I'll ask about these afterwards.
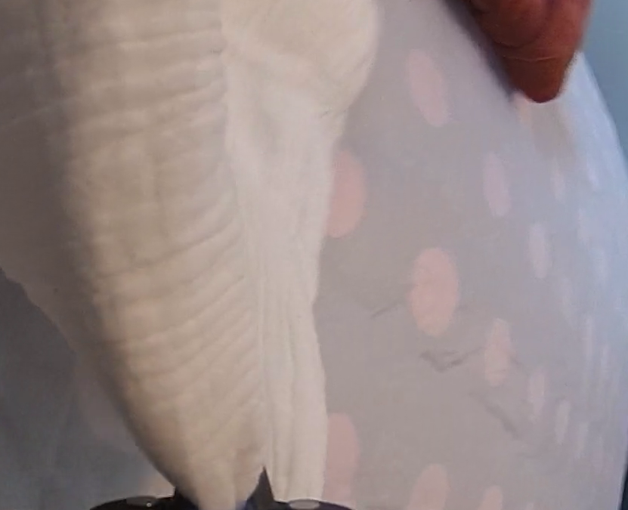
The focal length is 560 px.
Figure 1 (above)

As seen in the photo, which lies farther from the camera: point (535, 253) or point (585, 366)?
point (585, 366)

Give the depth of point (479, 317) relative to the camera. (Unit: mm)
about 558 mm

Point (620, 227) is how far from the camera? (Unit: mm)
about 1236 mm

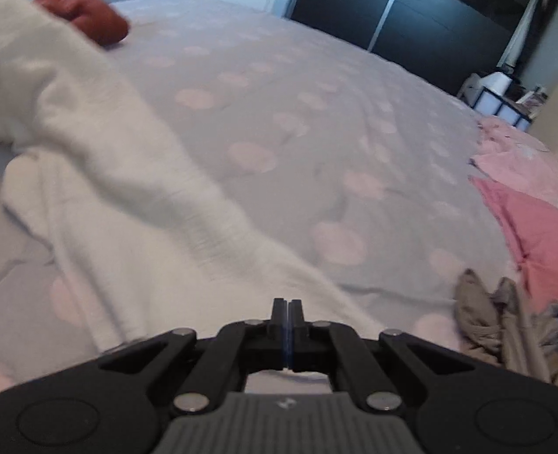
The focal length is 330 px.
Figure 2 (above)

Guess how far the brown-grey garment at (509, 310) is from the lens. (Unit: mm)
about 342 mm

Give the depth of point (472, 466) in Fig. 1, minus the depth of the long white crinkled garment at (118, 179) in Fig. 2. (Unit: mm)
222 mm

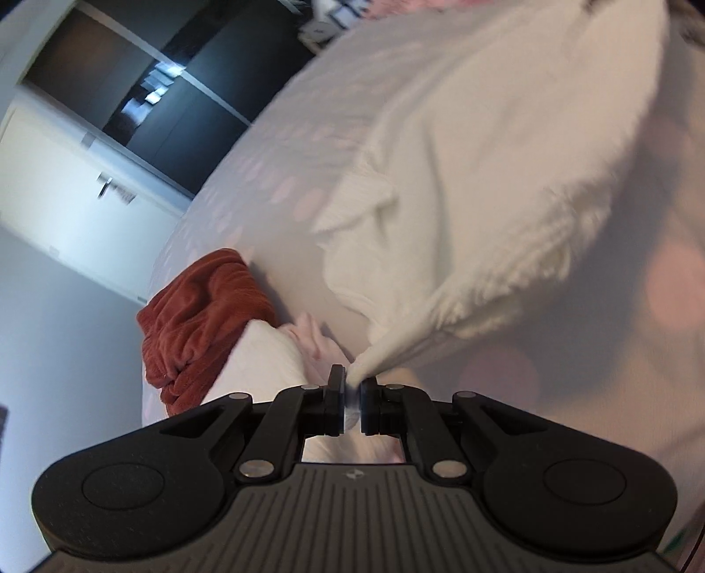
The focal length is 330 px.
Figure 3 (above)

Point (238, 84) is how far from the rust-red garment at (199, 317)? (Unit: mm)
about 2299 mm

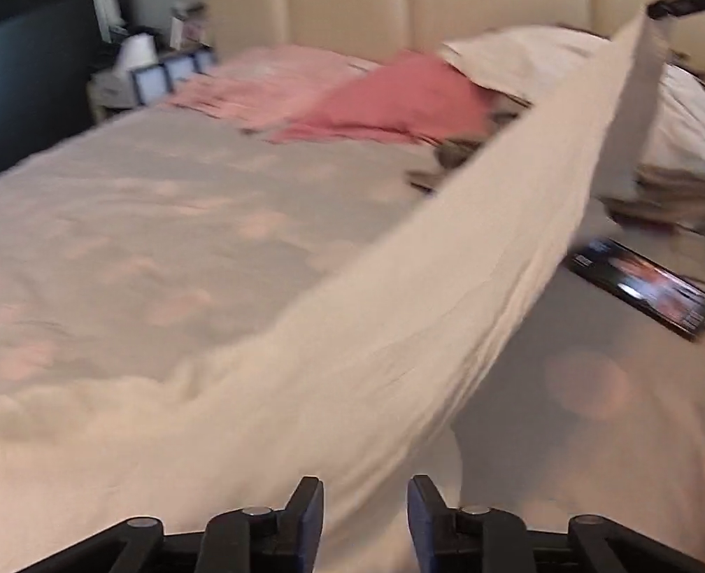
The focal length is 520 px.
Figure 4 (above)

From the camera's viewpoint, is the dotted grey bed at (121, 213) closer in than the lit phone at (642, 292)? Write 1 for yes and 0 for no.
0

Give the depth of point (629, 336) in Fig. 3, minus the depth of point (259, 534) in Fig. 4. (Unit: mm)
88 mm

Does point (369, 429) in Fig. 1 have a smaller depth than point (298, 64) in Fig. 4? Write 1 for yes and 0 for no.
1

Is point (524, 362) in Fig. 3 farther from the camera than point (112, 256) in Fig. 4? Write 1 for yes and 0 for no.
0

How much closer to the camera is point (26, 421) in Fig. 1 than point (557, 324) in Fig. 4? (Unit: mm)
220 mm

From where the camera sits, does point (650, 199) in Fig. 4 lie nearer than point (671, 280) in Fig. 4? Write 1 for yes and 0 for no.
0

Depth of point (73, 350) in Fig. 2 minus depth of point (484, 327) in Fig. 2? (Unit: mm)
about -106 mm

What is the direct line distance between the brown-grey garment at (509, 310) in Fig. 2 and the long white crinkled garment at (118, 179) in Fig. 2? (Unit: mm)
about 495 mm

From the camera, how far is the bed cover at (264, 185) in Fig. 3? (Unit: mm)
about 789 mm

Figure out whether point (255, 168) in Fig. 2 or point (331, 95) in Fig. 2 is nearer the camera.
point (255, 168) in Fig. 2

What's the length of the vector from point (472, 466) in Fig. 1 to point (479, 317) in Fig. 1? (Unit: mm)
about 151 mm

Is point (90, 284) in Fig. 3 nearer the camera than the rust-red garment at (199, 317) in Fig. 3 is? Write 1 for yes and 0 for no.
0

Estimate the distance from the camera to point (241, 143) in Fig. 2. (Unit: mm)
about 492 mm

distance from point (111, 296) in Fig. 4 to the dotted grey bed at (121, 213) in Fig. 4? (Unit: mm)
about 285 mm

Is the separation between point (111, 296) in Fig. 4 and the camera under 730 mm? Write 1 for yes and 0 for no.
1

